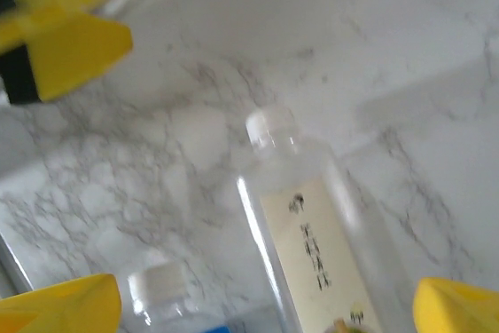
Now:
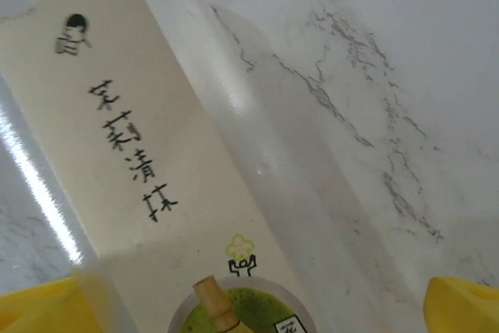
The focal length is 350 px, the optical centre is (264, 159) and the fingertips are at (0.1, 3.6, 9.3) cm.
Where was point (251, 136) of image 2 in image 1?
[360, 247]
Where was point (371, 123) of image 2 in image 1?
[439, 249]
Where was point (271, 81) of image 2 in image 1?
[377, 216]
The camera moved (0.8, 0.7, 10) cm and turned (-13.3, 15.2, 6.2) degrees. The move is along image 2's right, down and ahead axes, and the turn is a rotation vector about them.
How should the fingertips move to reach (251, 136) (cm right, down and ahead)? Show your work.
Match in image 1: (360, 247)
Lens distortion: small
Corrected for the turn = (360, 247) rotated by (13.3, -15.2, -6.2) degrees = (267, 157)
Shift in y = 157 − 136 = 21 px
Pixels from centre = 157 − 159 = -2 px
Depth = (focal length × move down − pixels from centre × move ahead) ÷ shift = (350 × 0.7 − (-2) × 10) ÷ 21 = (245 − (-20)) ÷ 21 = 265 ÷ 21 = 12.6 cm
Right of the camera = (x − centre x) × depth ÷ focal length = (251 − 264) × 12.6 ÷ 350 = -0.5 cm
Down from the camera = (y − centre y) × depth ÷ focal length = (136 − 159) × 12.6 ÷ 350 = -0.8 cm
Offset = (right, down, depth) − fingertips = (-0.5, -0.8, 12.6) − (0.1, 3.6, 9.3) = (-0.6, -4.4, 3.3) cm
Would the fingertips close on that exact spot? no
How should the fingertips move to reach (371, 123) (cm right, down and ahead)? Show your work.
Match in image 1: (439, 249)
Lens distortion: small
Corrected for the turn = (439, 249) rotated by (13.3, -15.2, -6.2) degrees = (335, 149)
Shift in x = 335 − 371 = -36 px
Pixels from centre = 335 − 264 = 71 px
Depth = (focal length × move right − pixels from centre × move ahead) ÷ shift = (350 × 0.8 − 71 × 10) ÷ (-36) = (280 − 710) ÷ (-36) = -430 ÷ (-36) = 11.9 cm
Right of the camera = (x − centre x) × depth ÷ focal length = (371 − 264) × 11.9 ÷ 350 = 3.6 cm
Down from the camera = (y − centre y) × depth ÷ focal length = (123 − 159) × 11.9 ÷ 350 = -1.2 cm
Offset = (right, down, depth) − fingertips = (3.6, -1.2, 11.9) − (0.1, 3.6, 9.3) = (3.5, -4.8, 2.6) cm
Would the fingertips close on that exact spot? no
